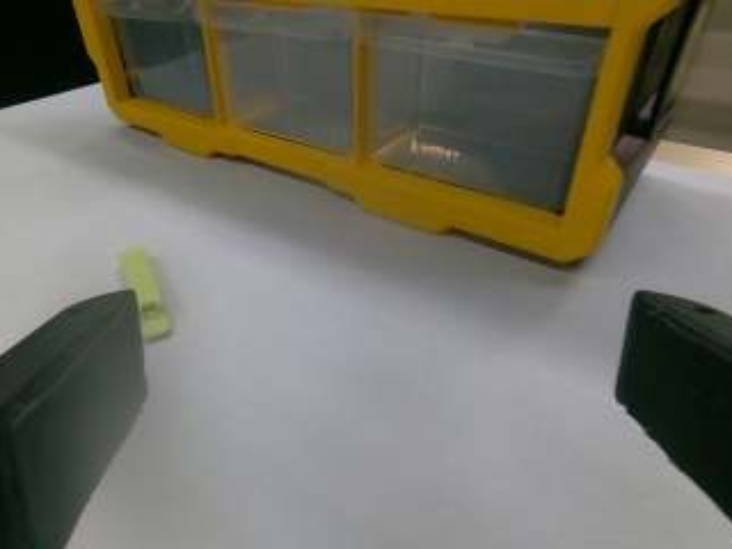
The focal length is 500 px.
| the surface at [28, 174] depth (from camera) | 340 mm. |
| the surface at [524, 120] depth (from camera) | 231 mm. |
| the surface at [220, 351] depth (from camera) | 202 mm. |
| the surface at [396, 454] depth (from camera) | 165 mm. |
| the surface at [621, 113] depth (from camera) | 206 mm. |
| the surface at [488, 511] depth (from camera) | 150 mm. |
